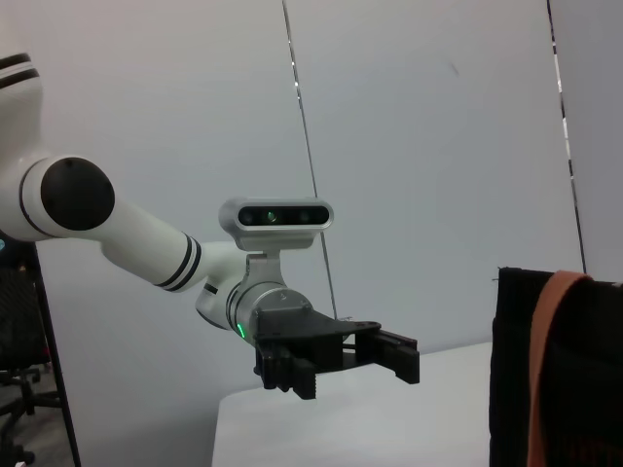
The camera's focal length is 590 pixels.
Looking at this photo, what's the depth of the point at (131, 56)? -> 83.6 centimeters
Checking: how far is the point at (61, 349) from my camera right now? -> 86.3 centimeters
How far into the scene is the point at (175, 140), counting from the camera? -> 85.4 centimeters
please estimate depth for the point at (217, 28) -> 84.8 centimeters
